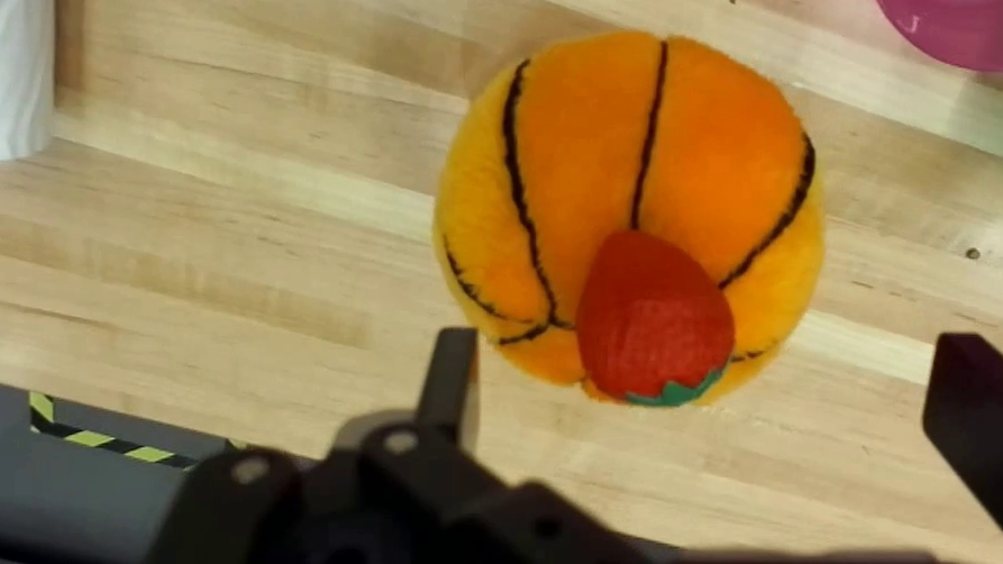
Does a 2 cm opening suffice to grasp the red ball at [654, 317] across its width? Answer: No
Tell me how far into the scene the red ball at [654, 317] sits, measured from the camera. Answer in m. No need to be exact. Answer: 0.22 m
